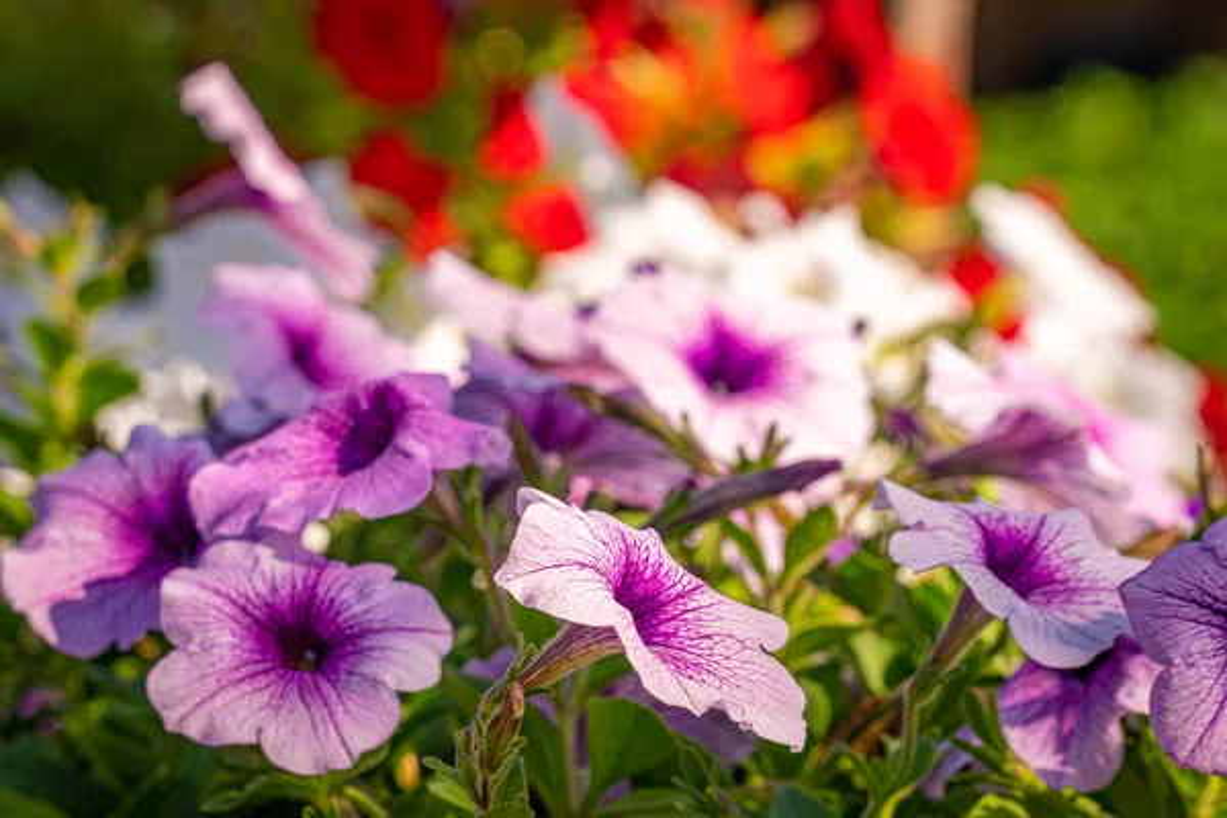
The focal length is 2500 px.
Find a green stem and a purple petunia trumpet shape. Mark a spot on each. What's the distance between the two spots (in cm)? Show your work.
Green stem: pixel (939, 669), depth ≈ 48.5 cm
Purple petunia trumpet shape: pixel (655, 616), depth ≈ 45.9 cm
Difference across the image ≈ 5.7 cm
Depth difference = 48.5 − 45.9 = 2.6 cm
Straight-line distance = √(difference across the image² + depth difference²) = √(5.7² + 2.6²) = 6.3 cm
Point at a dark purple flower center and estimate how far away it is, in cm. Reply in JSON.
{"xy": [653, 594], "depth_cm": 46.0}
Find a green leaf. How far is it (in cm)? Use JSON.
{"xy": [264, 792], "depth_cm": 49.7}
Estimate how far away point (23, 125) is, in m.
1.341
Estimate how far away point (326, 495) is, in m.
0.506
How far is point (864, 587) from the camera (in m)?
0.570
